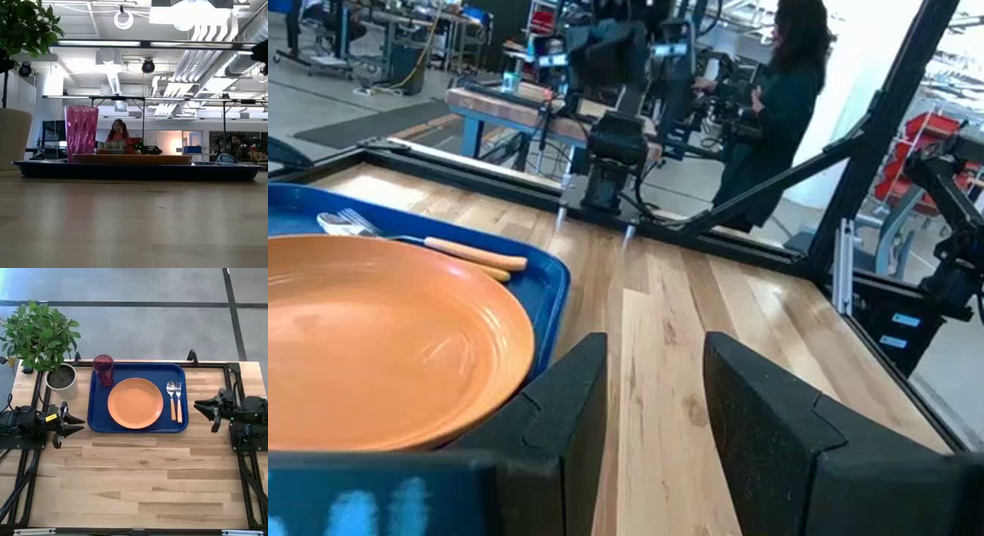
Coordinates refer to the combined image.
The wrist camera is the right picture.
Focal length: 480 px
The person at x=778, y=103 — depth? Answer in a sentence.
It's about 198 cm away.

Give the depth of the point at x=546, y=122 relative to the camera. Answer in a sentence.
I'd estimate 175 cm.

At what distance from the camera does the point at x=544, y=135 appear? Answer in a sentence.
It's 176 cm away.

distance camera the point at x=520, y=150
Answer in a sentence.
The point at x=520, y=150 sits about 202 cm away.

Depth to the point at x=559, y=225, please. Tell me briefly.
Depth: 71 cm.

